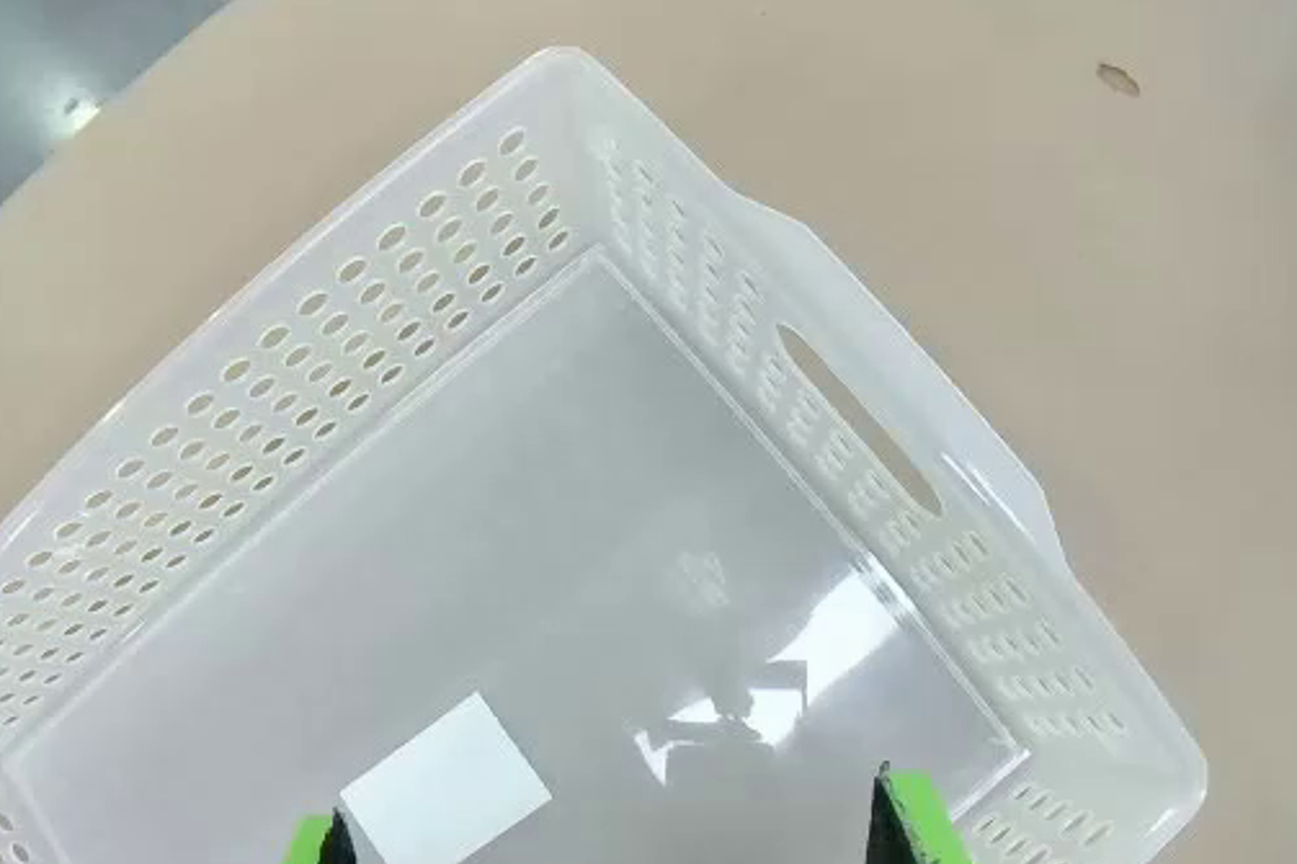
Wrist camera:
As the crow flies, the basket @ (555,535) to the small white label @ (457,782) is 7.0 centimeters.
